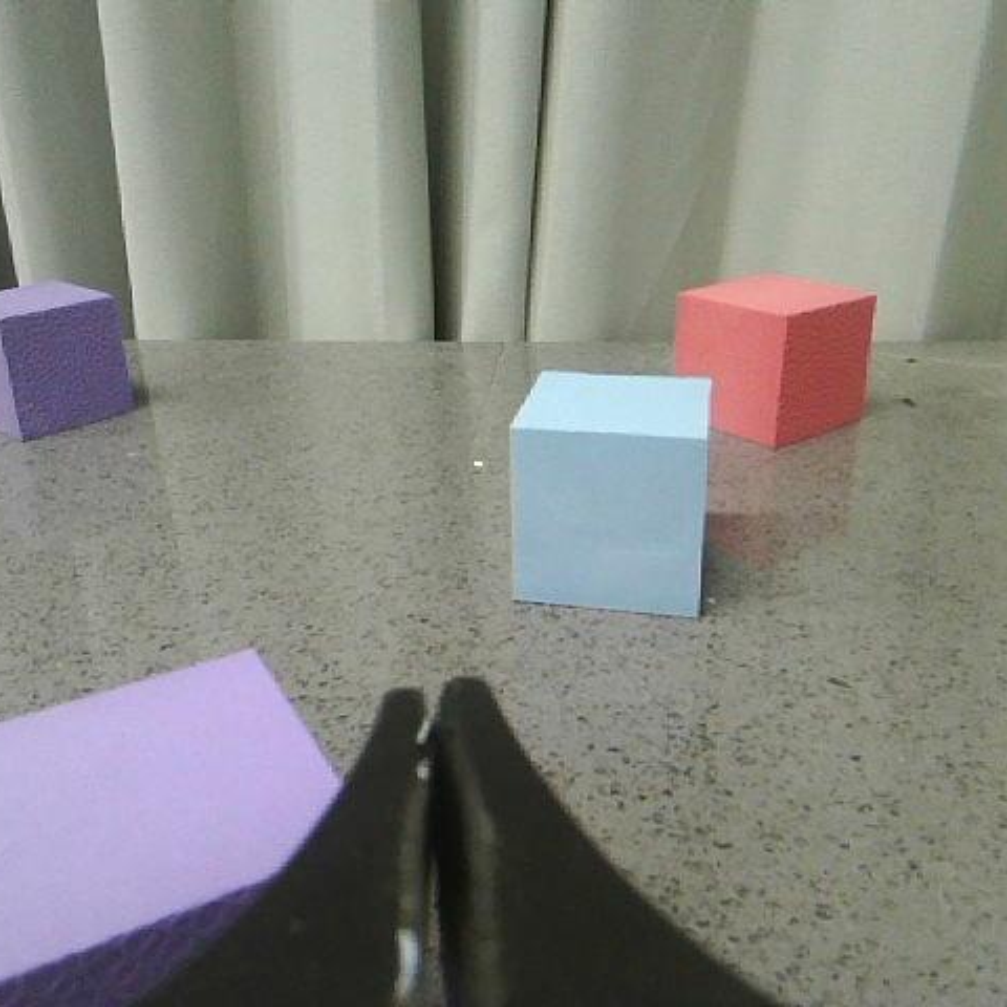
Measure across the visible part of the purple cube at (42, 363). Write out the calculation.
Physical size ≈ 7.7 cm
Opposite edges: (28, 287), (56, 431)
Size in pixels = √((56 − 28)² + (431 − 287)²) = 147 px
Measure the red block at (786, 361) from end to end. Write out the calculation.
Physical size ≈ 8.5 cm
Opposite edges: (675, 349), (867, 370)
Size in pixels = √((867 − 675)² + (370 − 349)²) = 193 px
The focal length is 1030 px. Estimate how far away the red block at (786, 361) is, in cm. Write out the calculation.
Distance = focal length × physical size / size in pixels = 1030 × 8.5 / 193 = 45.4 cm
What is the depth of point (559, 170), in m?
0.59
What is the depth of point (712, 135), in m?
0.59
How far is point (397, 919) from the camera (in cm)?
7.2
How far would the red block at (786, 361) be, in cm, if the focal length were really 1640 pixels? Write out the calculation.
Distance = focal length × physical size / size in pixels = 1640 × 8.5 / 193 = 72.2 cm
